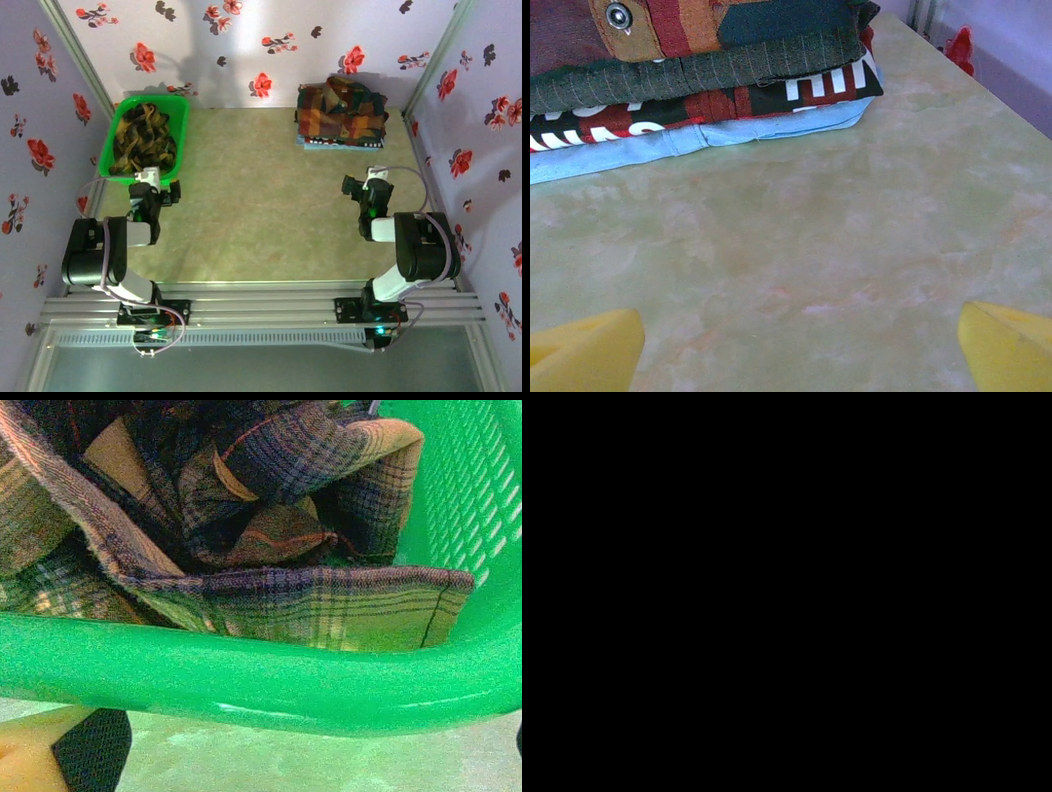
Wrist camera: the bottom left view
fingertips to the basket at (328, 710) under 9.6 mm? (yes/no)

no

